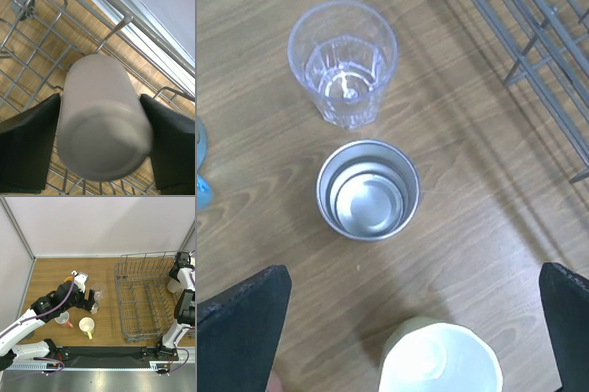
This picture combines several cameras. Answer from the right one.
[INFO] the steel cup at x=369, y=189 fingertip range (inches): 10.4
